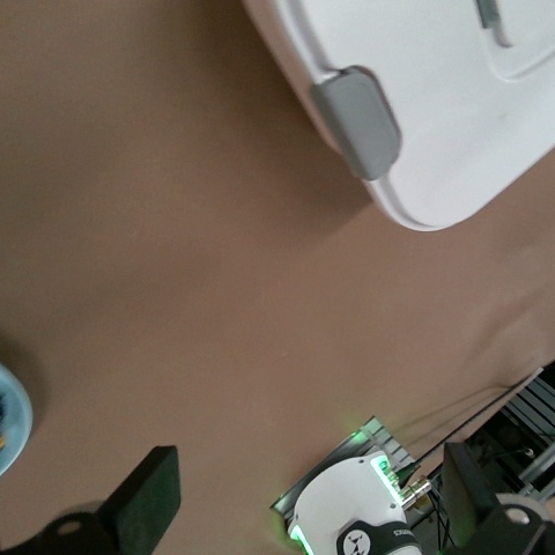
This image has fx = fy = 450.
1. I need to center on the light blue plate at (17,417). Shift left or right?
left
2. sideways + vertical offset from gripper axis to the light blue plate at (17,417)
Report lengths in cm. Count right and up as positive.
-26.9, -7.3
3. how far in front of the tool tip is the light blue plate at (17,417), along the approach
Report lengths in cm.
21.1
